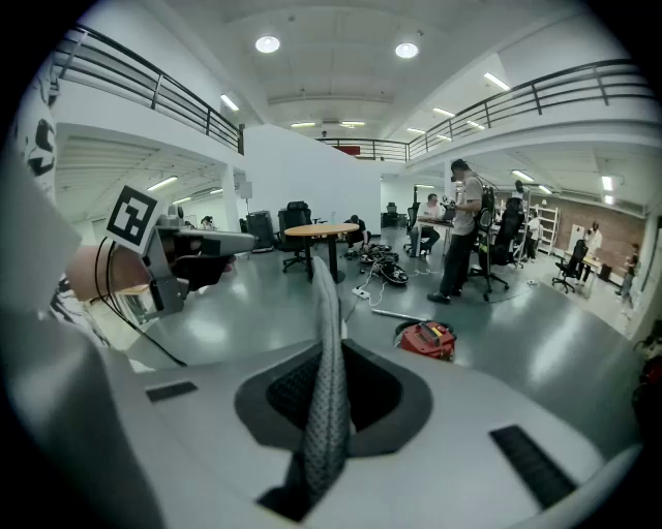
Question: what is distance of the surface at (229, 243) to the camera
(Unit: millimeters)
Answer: 179 millimeters

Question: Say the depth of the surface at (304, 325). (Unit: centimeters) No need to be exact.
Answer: 140 centimeters

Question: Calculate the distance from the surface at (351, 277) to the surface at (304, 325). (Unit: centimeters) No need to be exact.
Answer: 112 centimeters

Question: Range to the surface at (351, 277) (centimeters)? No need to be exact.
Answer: 232 centimeters

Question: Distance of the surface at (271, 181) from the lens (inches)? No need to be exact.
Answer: 154 inches

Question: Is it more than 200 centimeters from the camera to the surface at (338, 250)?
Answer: yes

